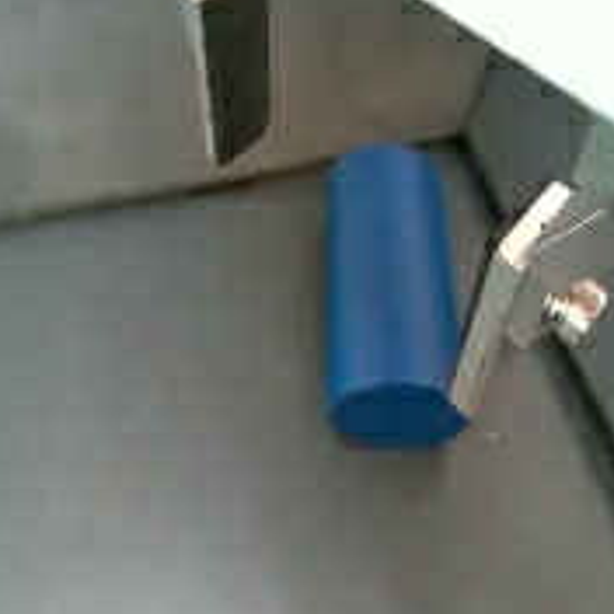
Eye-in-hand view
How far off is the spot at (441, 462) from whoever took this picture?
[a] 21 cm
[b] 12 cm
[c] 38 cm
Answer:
a
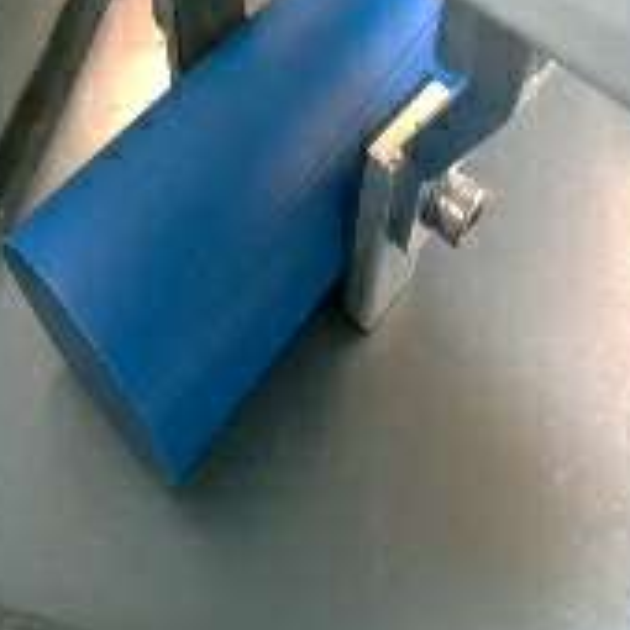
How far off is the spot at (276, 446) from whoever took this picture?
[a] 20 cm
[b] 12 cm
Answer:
b
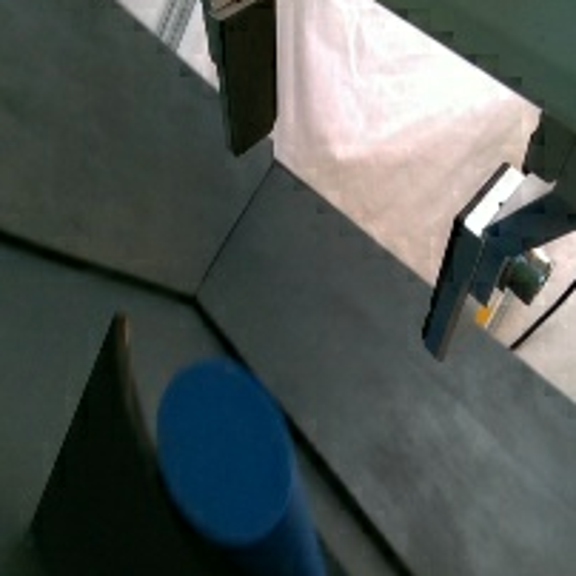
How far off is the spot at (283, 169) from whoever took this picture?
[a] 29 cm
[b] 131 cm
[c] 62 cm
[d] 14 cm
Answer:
c
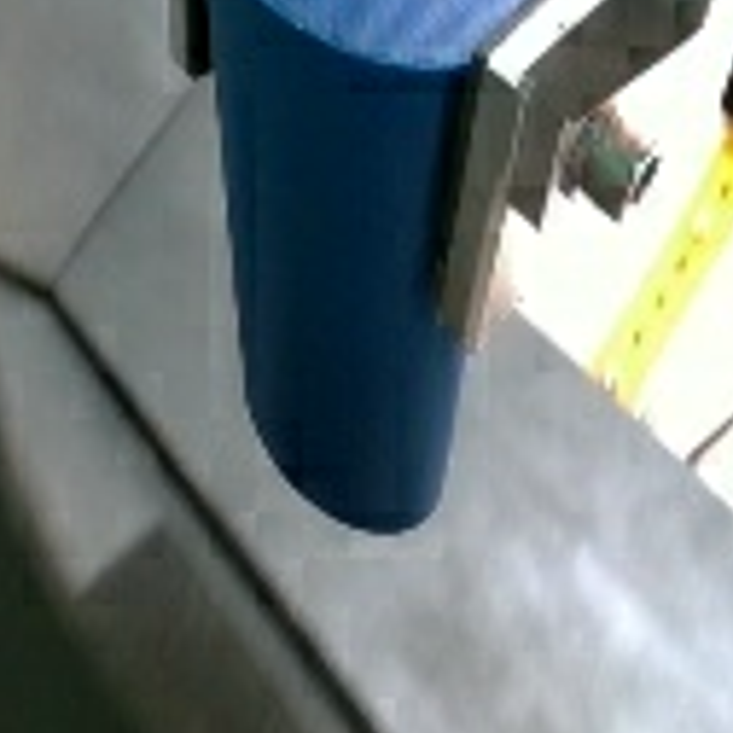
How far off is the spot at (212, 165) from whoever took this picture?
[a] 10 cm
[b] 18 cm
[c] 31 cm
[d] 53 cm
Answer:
d
